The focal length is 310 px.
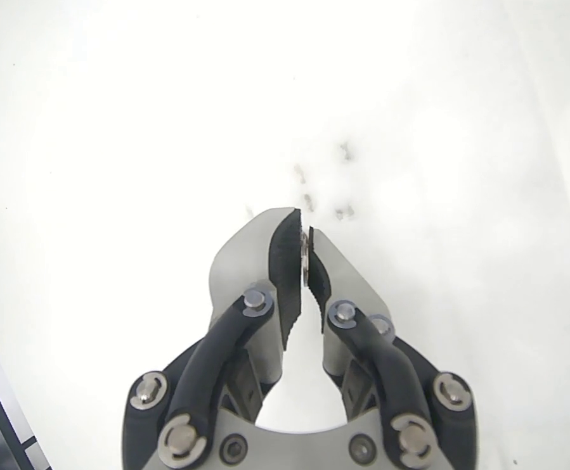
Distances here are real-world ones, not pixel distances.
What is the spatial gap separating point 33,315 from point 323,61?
0.946ft

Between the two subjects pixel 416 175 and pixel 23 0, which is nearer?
pixel 416 175

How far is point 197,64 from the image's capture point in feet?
0.53

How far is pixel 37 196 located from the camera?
224 millimetres

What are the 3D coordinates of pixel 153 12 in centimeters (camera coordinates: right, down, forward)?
(-7.2, -12.3, 16.7)

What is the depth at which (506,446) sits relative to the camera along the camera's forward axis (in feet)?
0.45

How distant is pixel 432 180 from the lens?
130 millimetres

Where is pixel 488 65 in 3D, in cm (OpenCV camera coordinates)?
(8.4, -7.0, 11.5)

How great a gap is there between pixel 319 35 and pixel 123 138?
12.8 centimetres

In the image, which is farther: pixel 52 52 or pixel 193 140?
pixel 52 52

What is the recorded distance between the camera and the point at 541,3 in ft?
0.34

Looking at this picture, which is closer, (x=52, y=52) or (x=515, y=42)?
(x=515, y=42)

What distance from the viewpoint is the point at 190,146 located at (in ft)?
0.56

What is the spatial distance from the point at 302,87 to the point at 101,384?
0.826 ft

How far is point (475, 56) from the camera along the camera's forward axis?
117mm

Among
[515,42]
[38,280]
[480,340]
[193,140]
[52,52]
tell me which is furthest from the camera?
[38,280]

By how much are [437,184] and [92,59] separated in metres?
0.21

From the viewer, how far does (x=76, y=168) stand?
0.21 metres

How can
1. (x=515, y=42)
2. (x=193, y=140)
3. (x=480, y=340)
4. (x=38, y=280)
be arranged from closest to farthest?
(x=515, y=42) < (x=480, y=340) < (x=193, y=140) < (x=38, y=280)

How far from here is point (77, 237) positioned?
0.22 meters

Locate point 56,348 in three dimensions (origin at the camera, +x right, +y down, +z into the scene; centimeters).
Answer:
(-18.3, 9.0, 24.6)

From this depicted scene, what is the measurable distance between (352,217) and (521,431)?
0.13 metres

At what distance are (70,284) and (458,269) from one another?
255 mm
